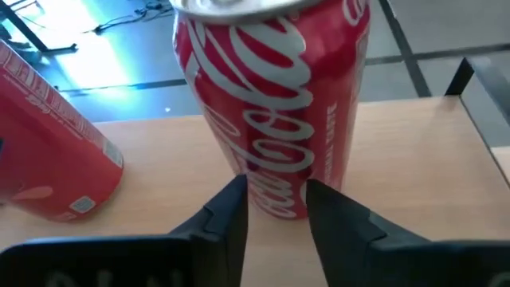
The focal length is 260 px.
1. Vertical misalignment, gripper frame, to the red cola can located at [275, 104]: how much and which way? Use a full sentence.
Measured in the wrist cam image, the red cola can located at [275, 104]'s vertical distance from the end effector's aim line is 4.1 centimetres up.
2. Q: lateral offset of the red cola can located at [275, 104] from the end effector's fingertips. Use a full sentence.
The sideways correction needed to align the end effector with the red cola can located at [275, 104] is 0.6 centimetres left.
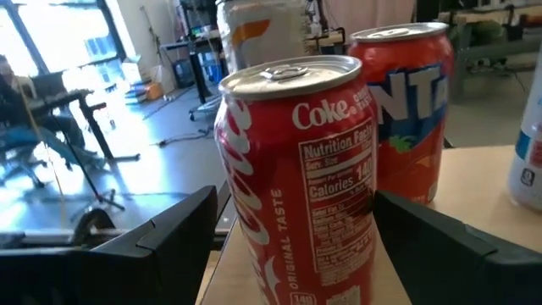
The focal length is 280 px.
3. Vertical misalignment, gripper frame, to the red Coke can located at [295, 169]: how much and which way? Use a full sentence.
Measured in the wrist cam image, the red Coke can located at [295, 169]'s vertical distance from the end effector's aim line is 2.1 centimetres up.
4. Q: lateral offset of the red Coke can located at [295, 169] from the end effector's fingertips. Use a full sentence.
The sideways correction needed to align the end effector with the red Coke can located at [295, 169] is 0.4 centimetres left.
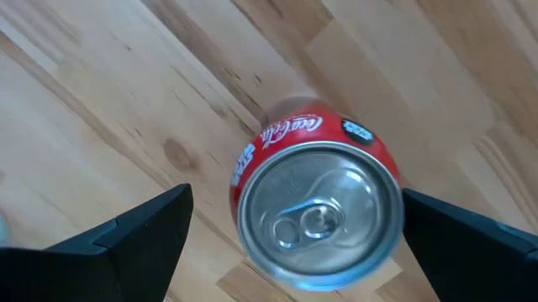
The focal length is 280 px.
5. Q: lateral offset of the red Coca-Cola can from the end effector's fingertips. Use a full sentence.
The sideways correction needed to align the end effector with the red Coca-Cola can is 0.3 centimetres right.
